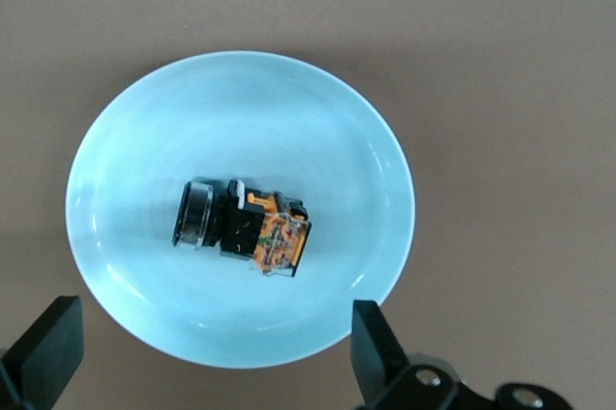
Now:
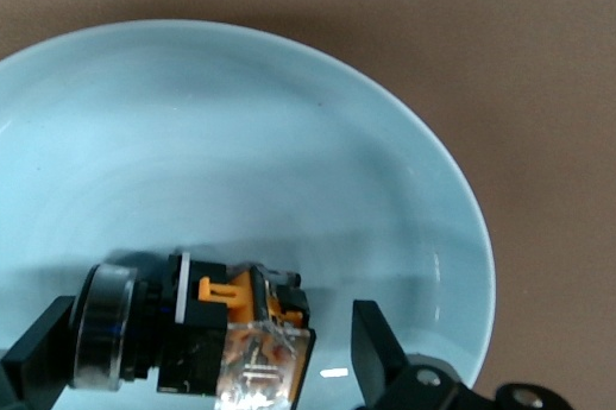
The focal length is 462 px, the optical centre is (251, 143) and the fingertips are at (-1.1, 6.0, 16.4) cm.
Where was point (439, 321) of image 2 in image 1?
[385, 225]
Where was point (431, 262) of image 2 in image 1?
[382, 197]
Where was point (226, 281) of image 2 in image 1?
[261, 197]
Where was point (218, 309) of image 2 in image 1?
[259, 207]
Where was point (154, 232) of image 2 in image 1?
[221, 169]
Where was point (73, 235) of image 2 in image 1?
[174, 169]
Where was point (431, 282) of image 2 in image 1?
[381, 209]
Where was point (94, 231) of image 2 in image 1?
[187, 167]
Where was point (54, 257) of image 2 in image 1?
[162, 180]
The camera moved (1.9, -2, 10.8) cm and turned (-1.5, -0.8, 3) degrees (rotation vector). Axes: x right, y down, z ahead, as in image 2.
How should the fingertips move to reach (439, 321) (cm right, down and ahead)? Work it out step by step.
Match in image 1: (385, 225)
Lens distortion: small
Corrected for the turn = (385, 225) rotated by (1.5, 0.8, -3) degrees = (395, 206)
Parallax in y = 206 − 321 = -115 px
Pixels from centre = 206 − 143 = 63 px
Depth = (focal length × move down − pixels from centre × move ahead) / parallax = (462 × (-2) − 63 × 10.8) / (-115) = (-924 − 680.4) / (-115) = -1604.4 / (-115) = 14.0 cm
Right of the camera = (x − centre x) × depth / focal length = (439 − 251) × 14.0 / 462 = 5.7 cm
Down from the camera = (y − centre y) × depth / focal length = (321 − 143) × 14.0 / 462 = 5.4 cm
From the fingertips = (right, down, depth) − fingertips = (5.7, 5.4, 14.0) − (-1.1, 6.0, 16.4) = (6.8, -0.6, -2.4) cm
Would closing now pinch that exact spot? no
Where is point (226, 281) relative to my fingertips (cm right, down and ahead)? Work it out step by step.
Match in image 1: (261, 197)
Lens distortion: small
Corrected for the turn = (261, 197) rotated by (1.5, 0.8, -3) degrees = (270, 184)
Parallax in y = 184 − 281 = -97 px
Pixels from centre = 184 − 143 = 41 px
Depth = (focal length × move down − pixels from centre × move ahead) / parallax = (462 × (-2) − 41 × 10.8) / (-97) = (-924 − 442.8) / (-97) = -1366.8 / (-97) = 14.1 cm
Right of the camera = (x − centre x) × depth / focal length = (226 − 251) × 14.1 / 462 = -0.8 cm
Down from the camera = (y − centre y) × depth / focal length = (281 − 143) × 14.1 / 462 = 4.2 cm
From the fingertips = (right, down, depth) − fingertips = (-0.8, 4.2, 14.1) − (-1.1, 6.0, 16.4) = (0.3, -1.8, -2.3) cm
Would closing now pinch that exact spot? no
